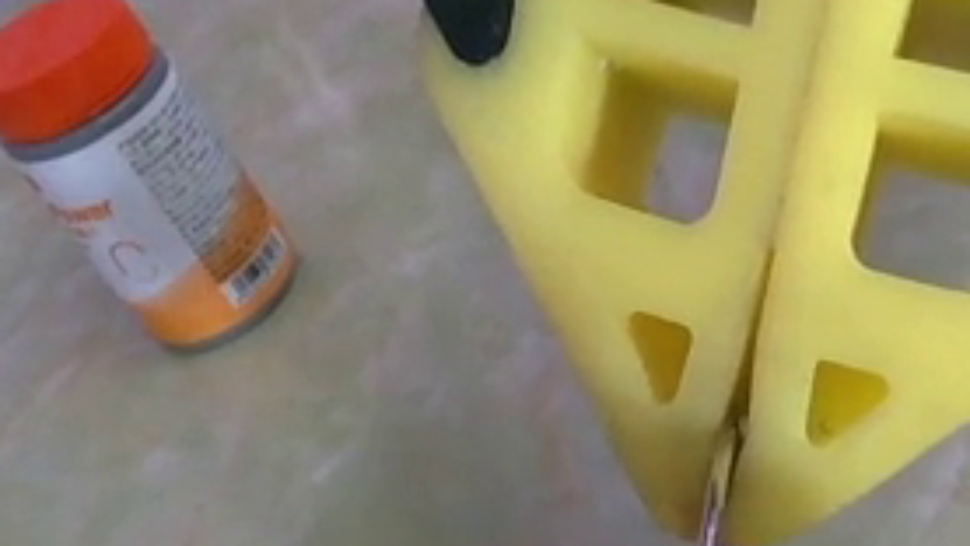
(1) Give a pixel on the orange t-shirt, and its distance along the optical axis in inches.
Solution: I'd need a view that shows the orange t-shirt, and this one doesn't.
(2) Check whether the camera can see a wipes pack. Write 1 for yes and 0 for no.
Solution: 0
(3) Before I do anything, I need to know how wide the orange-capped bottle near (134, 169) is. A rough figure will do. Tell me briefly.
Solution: Just about 2 inches.
